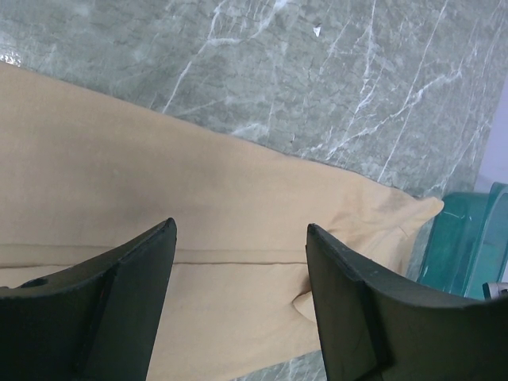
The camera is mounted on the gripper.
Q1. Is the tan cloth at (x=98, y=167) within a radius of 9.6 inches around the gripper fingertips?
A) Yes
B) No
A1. A)

